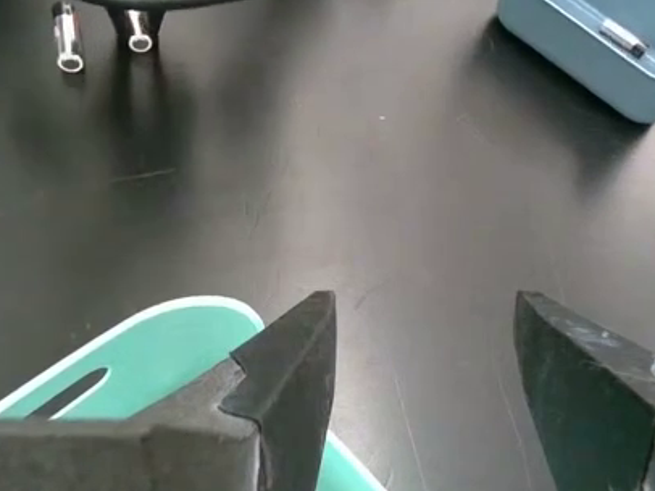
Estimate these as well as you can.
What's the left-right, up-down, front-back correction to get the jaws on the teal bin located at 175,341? 8.7 cm to the left, 5.8 cm down and 7.9 cm forward, gripper frame.
